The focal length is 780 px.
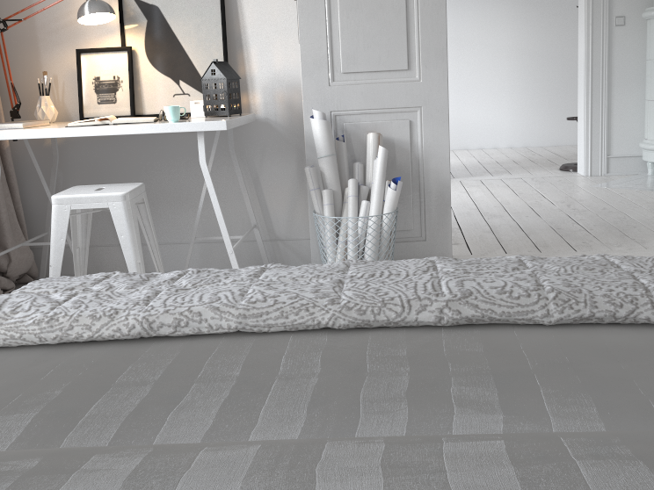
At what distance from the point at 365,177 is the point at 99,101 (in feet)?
4.20

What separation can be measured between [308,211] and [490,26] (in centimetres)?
613

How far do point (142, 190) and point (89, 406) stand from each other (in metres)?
2.35

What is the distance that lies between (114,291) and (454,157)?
7556 mm

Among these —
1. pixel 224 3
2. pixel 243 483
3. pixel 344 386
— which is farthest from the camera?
pixel 224 3

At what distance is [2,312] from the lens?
46.8 inches

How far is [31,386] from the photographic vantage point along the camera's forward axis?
3.31 ft

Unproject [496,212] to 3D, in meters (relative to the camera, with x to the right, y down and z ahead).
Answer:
(1.12, -0.22, 5.14)

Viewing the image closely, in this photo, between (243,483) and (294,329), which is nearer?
(243,483)

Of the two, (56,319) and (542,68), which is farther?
(542,68)

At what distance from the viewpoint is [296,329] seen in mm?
1116

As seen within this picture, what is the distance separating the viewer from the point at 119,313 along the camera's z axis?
116cm

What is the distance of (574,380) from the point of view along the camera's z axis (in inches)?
35.7

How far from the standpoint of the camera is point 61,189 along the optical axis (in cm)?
384

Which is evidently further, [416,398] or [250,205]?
[250,205]

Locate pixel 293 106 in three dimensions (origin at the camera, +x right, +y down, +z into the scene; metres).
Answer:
(-0.16, -0.65, 3.66)

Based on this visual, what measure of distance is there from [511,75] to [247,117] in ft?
20.9

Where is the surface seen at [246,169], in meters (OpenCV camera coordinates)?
(-0.39, -0.36, 3.74)

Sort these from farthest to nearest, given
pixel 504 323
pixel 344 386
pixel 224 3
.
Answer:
pixel 224 3 > pixel 504 323 > pixel 344 386

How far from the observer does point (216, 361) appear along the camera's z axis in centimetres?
103

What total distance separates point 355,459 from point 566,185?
581 cm

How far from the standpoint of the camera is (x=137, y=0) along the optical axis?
357 centimetres

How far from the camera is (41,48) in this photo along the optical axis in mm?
3701
